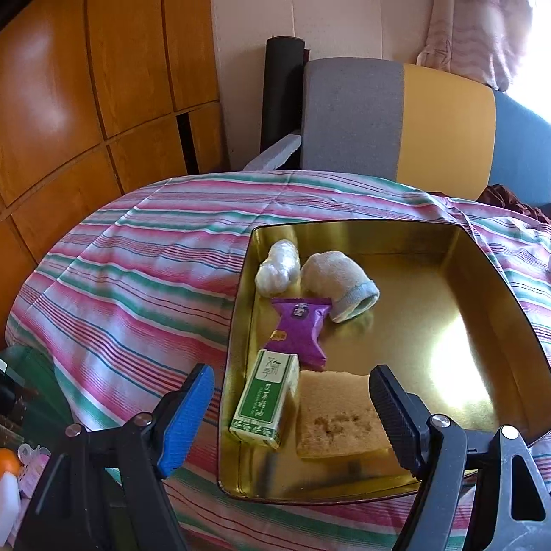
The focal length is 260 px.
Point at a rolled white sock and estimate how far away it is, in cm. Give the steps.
Position in the image: (337, 283)
Edges: (310, 256), (363, 312)
Apparent span = √((363 - 310)² + (312 - 256)²) = 77 px
Real span ≈ 7.7 cm
Depth = focal length · real span / apparent span = 260 · 7.7 / 77 = 26.0 cm
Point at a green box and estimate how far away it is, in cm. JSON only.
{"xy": [265, 399], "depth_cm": 17.2}
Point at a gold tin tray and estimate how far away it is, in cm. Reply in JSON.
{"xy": [500, 292], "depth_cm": 21.2}
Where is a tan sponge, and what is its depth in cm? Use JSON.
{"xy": [337, 413], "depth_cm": 15.6}
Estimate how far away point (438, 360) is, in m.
0.216
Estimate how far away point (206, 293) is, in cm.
29.5
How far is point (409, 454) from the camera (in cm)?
6.5
